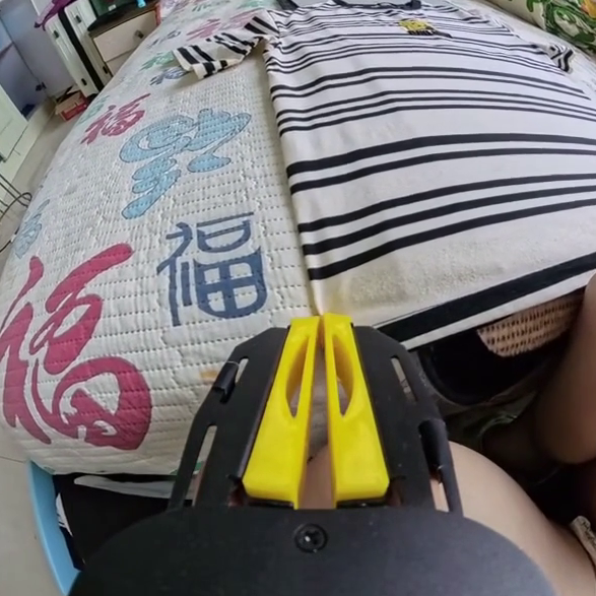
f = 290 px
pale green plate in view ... NO
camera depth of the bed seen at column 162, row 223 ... 282 mm
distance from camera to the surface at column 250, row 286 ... 241 mm
